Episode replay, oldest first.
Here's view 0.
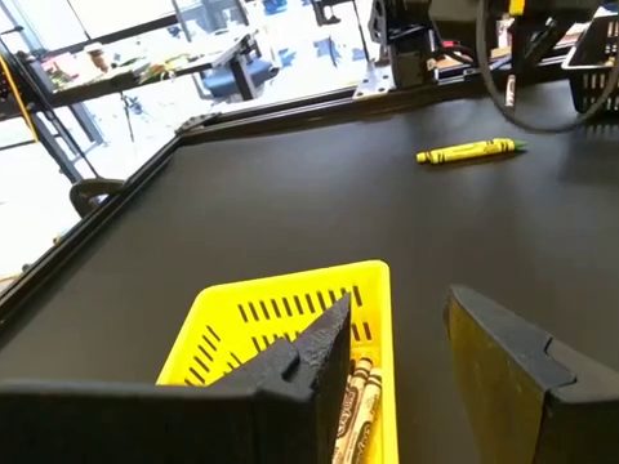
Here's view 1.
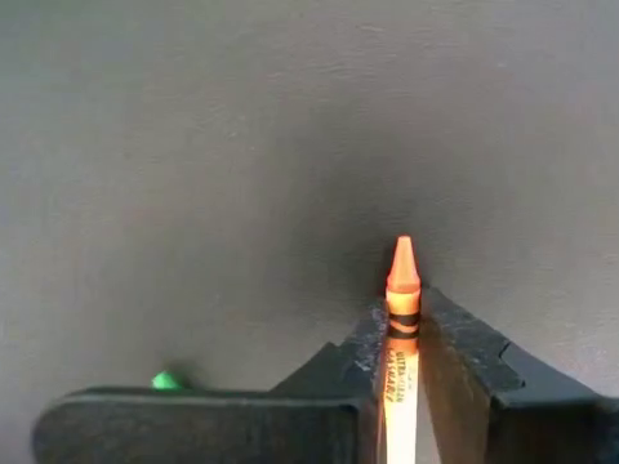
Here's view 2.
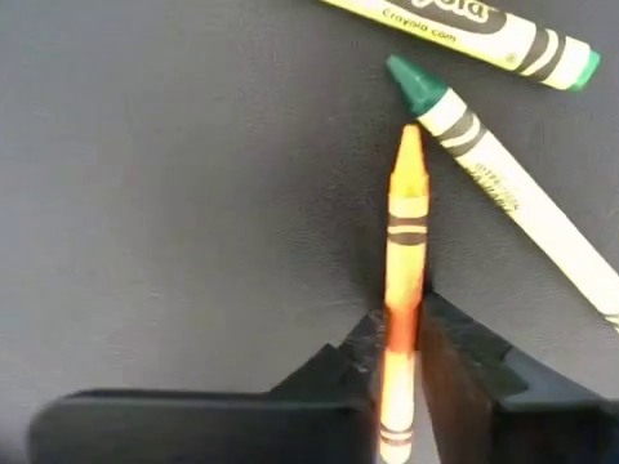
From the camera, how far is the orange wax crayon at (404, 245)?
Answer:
84 millimetres
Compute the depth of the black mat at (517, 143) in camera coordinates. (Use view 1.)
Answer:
94 millimetres
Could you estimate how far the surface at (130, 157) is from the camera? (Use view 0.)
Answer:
3328 millimetres
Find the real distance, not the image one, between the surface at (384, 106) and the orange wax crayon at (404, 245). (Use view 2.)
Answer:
28 millimetres
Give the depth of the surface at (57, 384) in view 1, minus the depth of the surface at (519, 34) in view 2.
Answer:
39 millimetres
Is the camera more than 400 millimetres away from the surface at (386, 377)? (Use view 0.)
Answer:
Nope
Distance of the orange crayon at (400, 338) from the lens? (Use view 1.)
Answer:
94 millimetres
